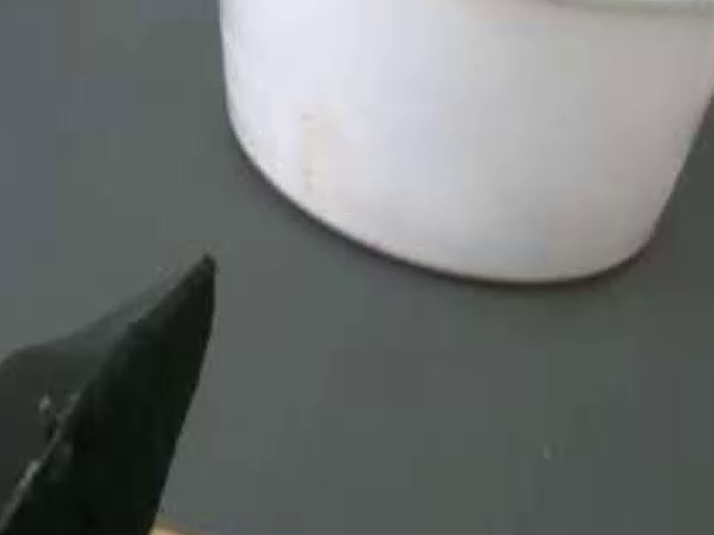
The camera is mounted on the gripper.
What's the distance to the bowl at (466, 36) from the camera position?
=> I'd estimate 9.3 in.
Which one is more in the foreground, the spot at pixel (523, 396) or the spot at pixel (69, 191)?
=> The closer one is the spot at pixel (523, 396).
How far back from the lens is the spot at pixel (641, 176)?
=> About 10.8 in.
